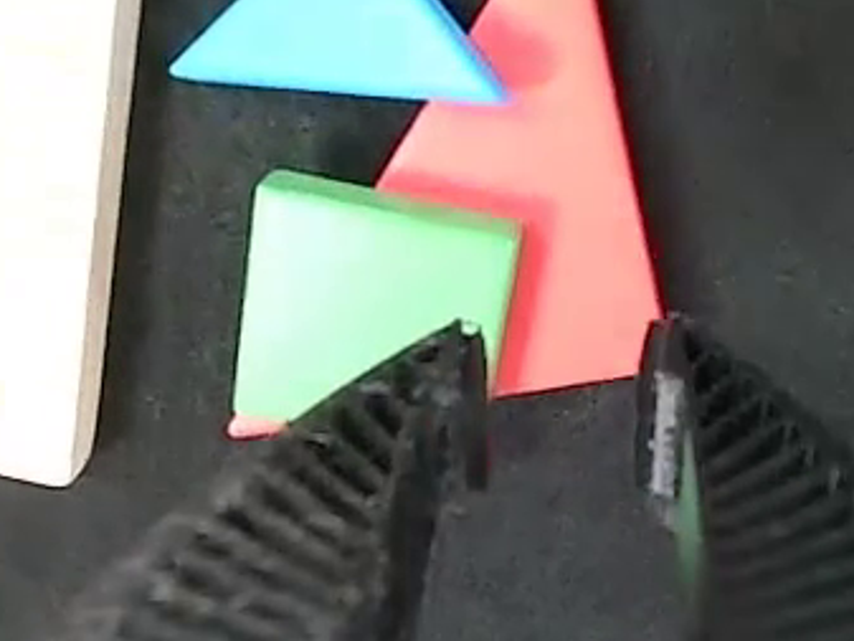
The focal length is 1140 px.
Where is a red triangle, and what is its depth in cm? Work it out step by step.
Location: (541, 160)
Edge pixels: (384, 173), (619, 125)
Span in pixels = √((619 - 384)² + (173 - 125)²) = 240 px
True span ≈ 3.4 cm
Distance = focal length × true span / span in pixels = 1140 × 3.4 / 240 = 16.1 cm
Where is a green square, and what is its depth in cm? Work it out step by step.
Location: (356, 269)
Edge pixels: (246, 291), (503, 320)
Span in pixels = √((503 - 246)² + (320 - 291)²) = 259 px
True span ≈ 3.6 cm
Distance = focal length × true span / span in pixels = 1140 × 3.6 / 259 = 15.8 cm
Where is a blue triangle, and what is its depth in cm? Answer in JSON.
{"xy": [338, 16], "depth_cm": 14.8}
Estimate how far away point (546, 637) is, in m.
0.193
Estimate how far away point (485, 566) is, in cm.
18.9
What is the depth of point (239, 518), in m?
0.097
